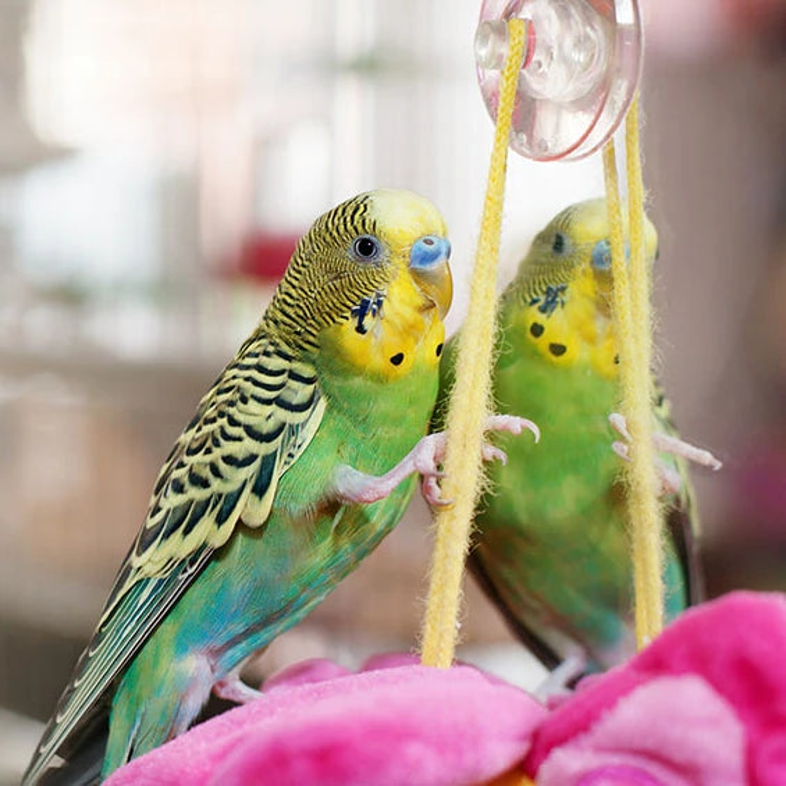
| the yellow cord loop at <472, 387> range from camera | 308 millimeters |
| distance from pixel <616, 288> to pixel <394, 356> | 54 millimeters |
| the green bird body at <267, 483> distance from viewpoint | 310 millimeters |
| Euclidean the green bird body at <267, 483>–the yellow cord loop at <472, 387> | 43 millimeters |
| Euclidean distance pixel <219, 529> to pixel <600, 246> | 106 millimeters |
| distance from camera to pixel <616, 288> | 337 millimeters |
